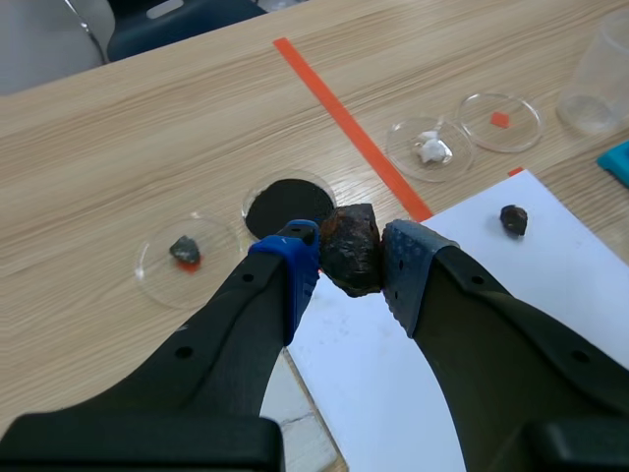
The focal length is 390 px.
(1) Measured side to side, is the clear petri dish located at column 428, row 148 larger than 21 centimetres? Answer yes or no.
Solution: No.
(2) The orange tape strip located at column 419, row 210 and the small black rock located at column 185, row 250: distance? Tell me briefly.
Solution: Around 21.7 centimetres.
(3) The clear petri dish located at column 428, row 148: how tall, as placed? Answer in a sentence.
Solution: Its top is 1.6 centimetres up.
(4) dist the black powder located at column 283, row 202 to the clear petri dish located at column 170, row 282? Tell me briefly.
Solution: ~12.7 centimetres
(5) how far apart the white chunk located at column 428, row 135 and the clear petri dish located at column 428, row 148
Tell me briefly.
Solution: Somewhere around 2.2 centimetres.
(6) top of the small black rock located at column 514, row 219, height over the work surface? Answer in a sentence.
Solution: Its top is 2.0 centimetres up.
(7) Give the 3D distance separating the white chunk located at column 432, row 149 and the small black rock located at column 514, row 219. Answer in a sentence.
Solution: It's about 10.5 centimetres.
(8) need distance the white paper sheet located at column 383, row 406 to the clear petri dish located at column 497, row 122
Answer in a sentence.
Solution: I get 33.2 centimetres.
